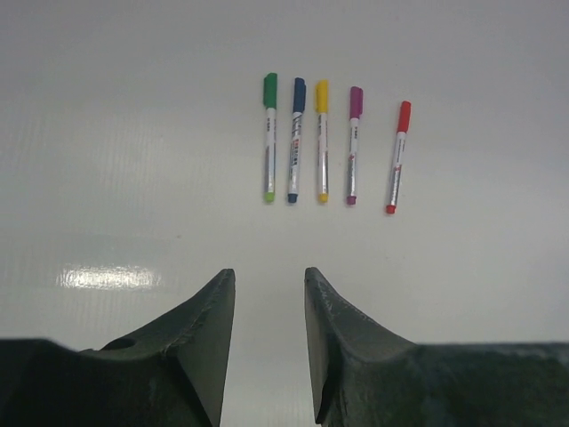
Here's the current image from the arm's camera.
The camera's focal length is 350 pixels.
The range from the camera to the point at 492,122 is 457 mm.
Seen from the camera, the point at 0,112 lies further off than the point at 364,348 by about 233 mm.
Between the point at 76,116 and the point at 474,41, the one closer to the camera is the point at 76,116.
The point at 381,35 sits 438 mm from the camera.
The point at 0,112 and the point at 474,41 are 567 mm apart.
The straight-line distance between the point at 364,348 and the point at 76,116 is 351 mm.
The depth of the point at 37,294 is 287 mm.
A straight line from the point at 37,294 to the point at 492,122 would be 546 mm long.
